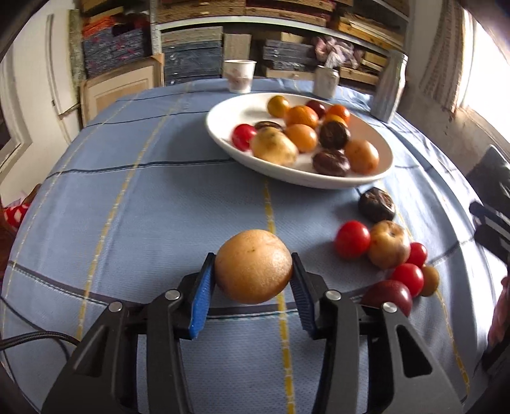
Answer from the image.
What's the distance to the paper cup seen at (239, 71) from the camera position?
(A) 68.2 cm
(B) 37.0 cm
(B)
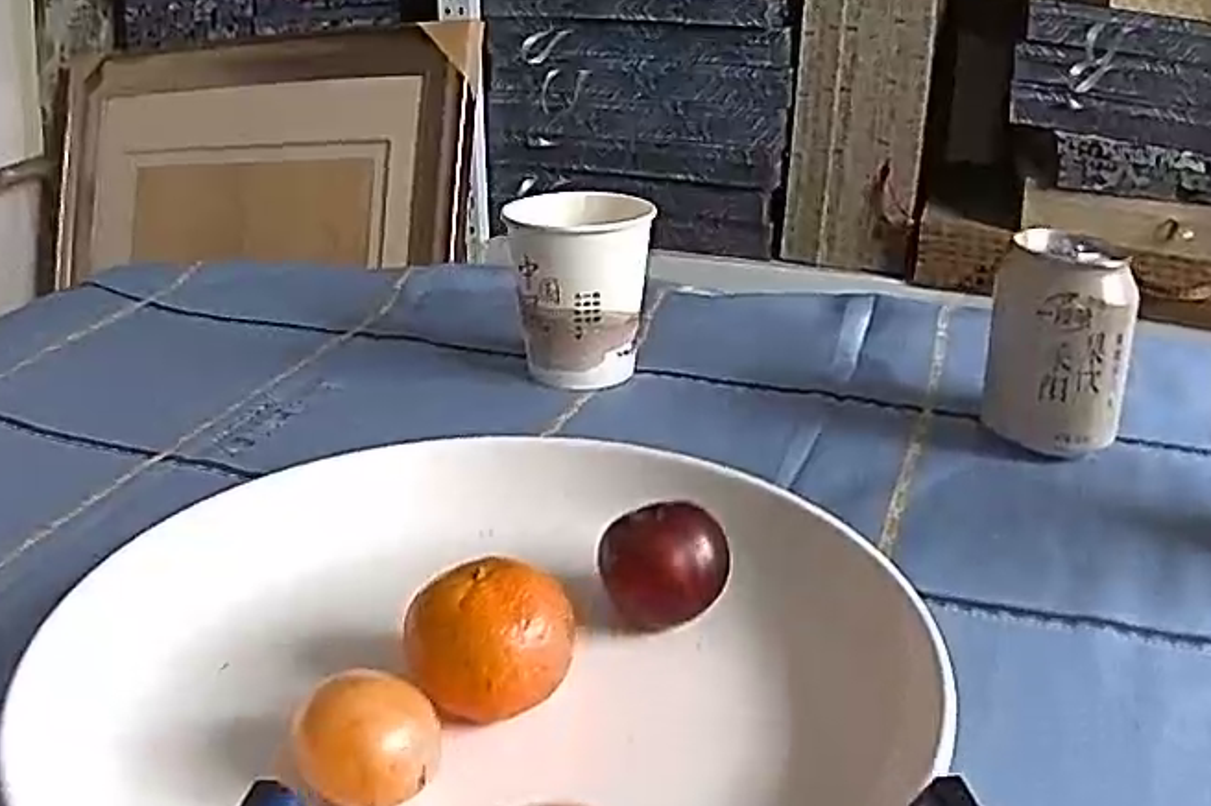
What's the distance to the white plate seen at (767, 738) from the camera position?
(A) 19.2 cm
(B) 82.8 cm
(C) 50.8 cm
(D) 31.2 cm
(D)
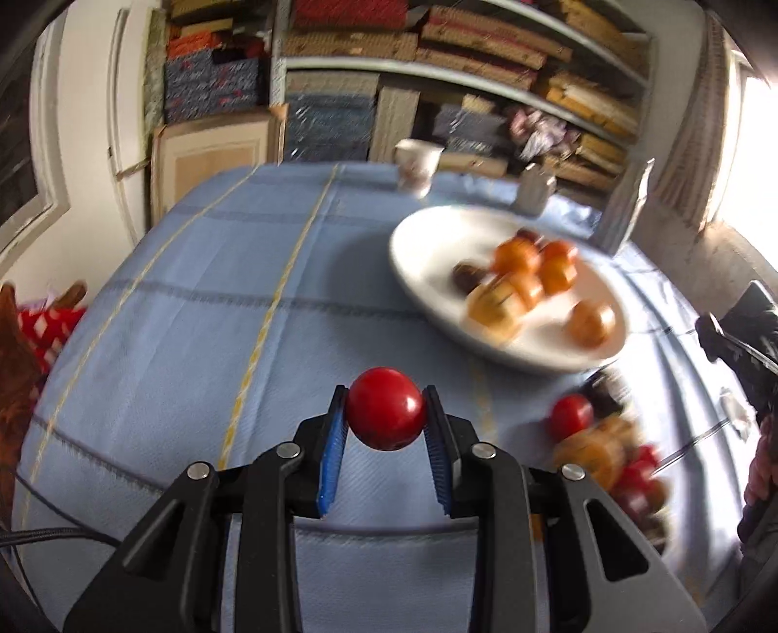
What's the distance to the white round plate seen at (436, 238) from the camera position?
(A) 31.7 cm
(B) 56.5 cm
(A)
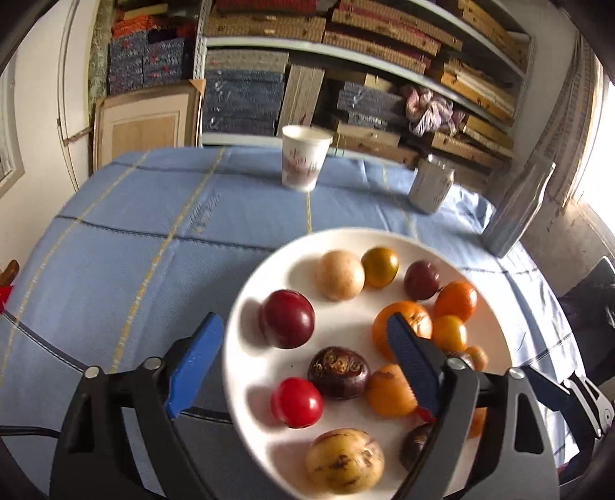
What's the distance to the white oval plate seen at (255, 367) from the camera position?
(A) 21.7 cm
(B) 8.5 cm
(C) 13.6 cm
(C)
